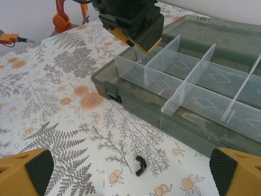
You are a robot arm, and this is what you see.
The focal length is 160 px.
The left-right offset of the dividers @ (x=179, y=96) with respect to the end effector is 7.6 cm right.
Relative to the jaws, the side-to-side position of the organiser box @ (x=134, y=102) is 0.5 cm right.
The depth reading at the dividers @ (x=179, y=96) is 25.3 cm.
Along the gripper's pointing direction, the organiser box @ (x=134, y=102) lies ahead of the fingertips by 14.6 cm.
